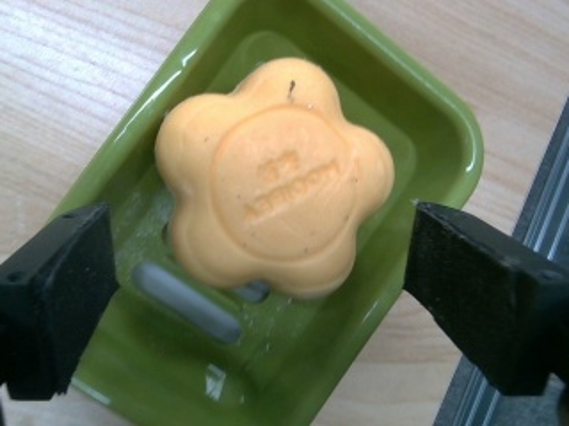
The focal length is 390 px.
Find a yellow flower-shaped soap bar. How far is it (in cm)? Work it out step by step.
Location: (278, 173)
Edge pixels: (231, 92), (323, 293)
Span in the image = sqrt((323 - 231)^2 + (293 - 92)^2) = 221 px
Real span ≈ 6.0 cm
Distance from the camera = focal length * real span / span in the image = 390 * 6.0 / 221 = 10.6 cm
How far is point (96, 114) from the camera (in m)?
0.131
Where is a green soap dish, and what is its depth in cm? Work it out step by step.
Location: (169, 377)
Edge pixels: (115, 127), (383, 315)
Span in the image = sqrt((383 - 115)^2 + (315 - 127)^2) = 327 px
Real span ≈ 9.8 cm
Distance from the camera = focal length * real span / span in the image = 390 * 9.8 / 327 = 11.7 cm
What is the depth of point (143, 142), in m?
0.104
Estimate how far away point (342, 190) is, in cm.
10.5
